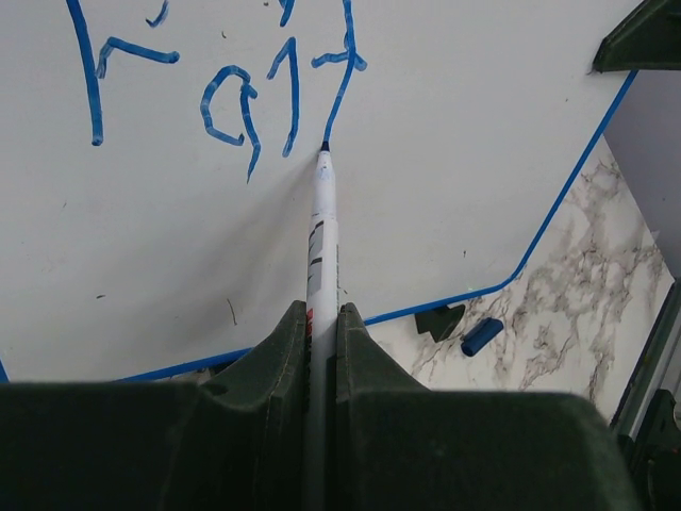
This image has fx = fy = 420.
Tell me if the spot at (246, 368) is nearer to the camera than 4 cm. Nope.
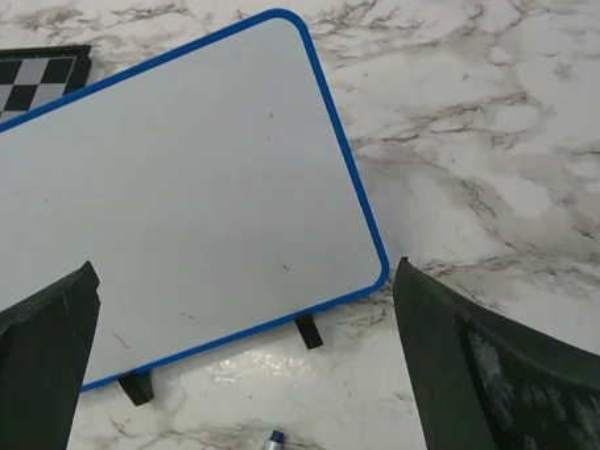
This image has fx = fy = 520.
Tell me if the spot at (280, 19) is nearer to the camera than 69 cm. Yep.
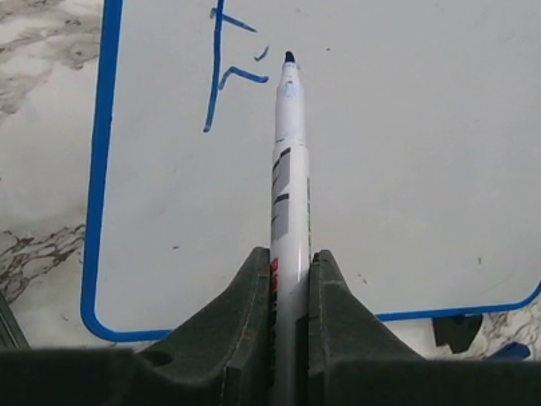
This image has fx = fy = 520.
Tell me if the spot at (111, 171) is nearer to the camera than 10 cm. Nope.
